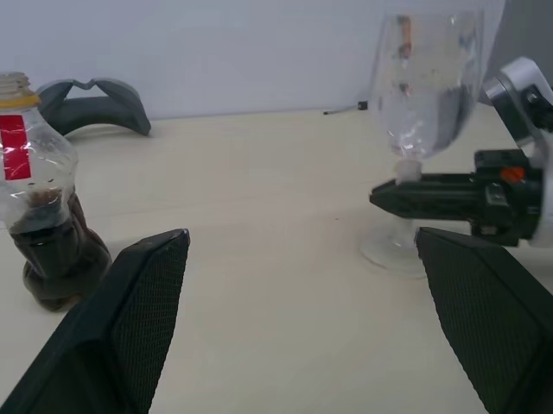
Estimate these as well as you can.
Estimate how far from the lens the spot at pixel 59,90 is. Approximately 0.538 m.
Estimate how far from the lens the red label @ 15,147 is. Approximately 0.188 m.
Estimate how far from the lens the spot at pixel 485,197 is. Approximately 0.227 m.
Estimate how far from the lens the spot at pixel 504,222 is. Approximately 0.226 m.
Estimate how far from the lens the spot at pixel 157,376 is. Approximately 0.074 m.
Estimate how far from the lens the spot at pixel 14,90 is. Approximately 0.190 m.
